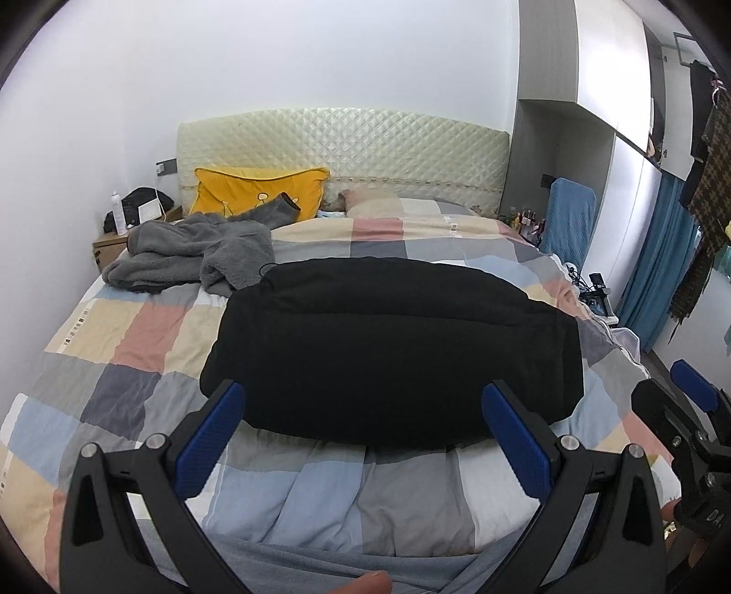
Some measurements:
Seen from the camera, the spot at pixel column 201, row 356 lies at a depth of 47 cm.
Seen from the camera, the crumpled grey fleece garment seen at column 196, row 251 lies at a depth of 71 cm.
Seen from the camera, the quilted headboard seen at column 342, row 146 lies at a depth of 116 cm.
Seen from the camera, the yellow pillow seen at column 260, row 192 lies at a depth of 110 cm.
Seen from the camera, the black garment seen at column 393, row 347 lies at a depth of 33 cm.
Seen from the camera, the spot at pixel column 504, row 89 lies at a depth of 107 cm.
